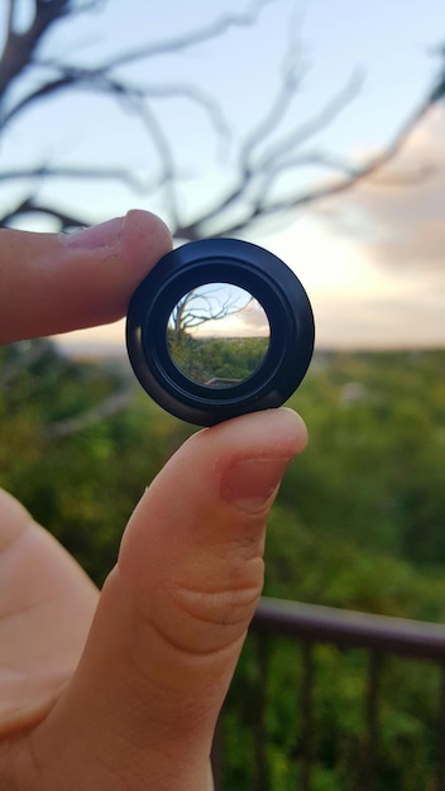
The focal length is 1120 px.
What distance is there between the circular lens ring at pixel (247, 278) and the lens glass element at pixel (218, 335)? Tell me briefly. About 1.4 cm apart.
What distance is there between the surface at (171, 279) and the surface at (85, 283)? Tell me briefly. About 1.5 cm apart.
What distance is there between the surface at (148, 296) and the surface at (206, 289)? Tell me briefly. About 1.1 cm apart.
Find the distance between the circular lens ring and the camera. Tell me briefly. 19.4 cm from the camera.
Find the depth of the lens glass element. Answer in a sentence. It's roughly 18.6 cm from the lens.
